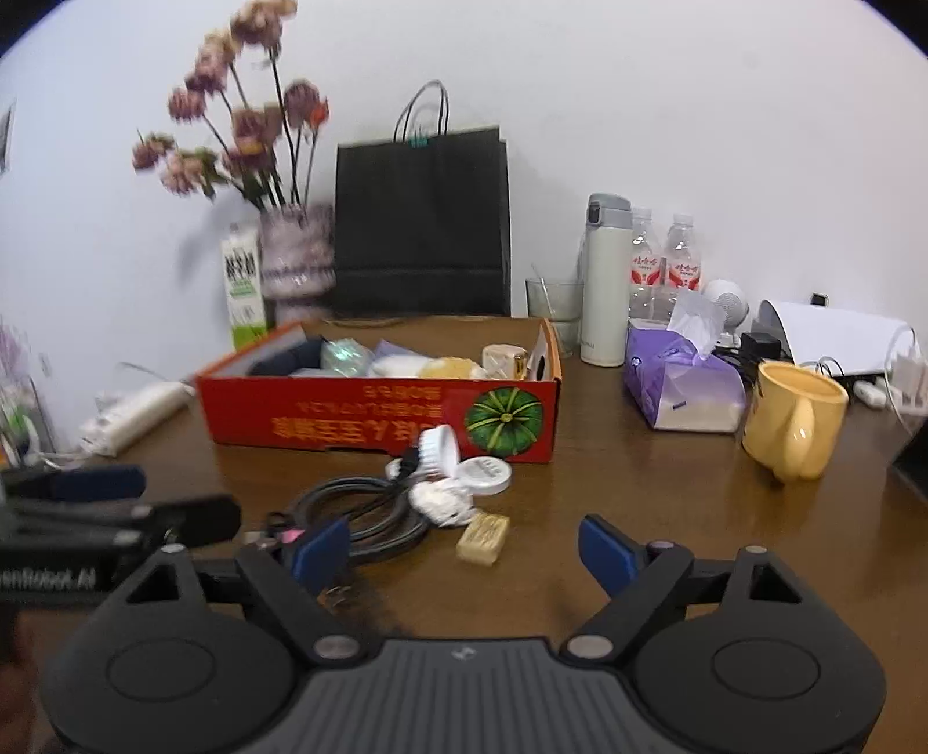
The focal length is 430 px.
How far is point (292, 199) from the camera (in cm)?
54.4
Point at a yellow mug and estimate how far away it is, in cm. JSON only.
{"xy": [792, 418], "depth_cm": 25.7}
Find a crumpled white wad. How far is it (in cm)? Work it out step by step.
Pixel: (441, 502)
Edges: (412, 507), (473, 500)
Apparent size = √((473 - 412)² + (507 - 500)²) = 61 px
True size ≈ 3.8 cm
Depth = focal length · true size / apparent size = 430 · 3.8 / 61 = 26.8 cm
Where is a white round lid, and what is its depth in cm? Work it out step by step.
Pixel: (485, 474)
Edges: (455, 476), (511, 476)
Apparent size = 511 - 455 = 56 px
True size ≈ 3.9 cm
Depth = focal length · true size / apparent size = 430 · 3.9 / 56 = 29.9 cm
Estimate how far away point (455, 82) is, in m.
0.523
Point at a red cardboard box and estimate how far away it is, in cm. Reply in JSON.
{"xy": [377, 418], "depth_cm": 32.8}
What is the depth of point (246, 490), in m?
0.299
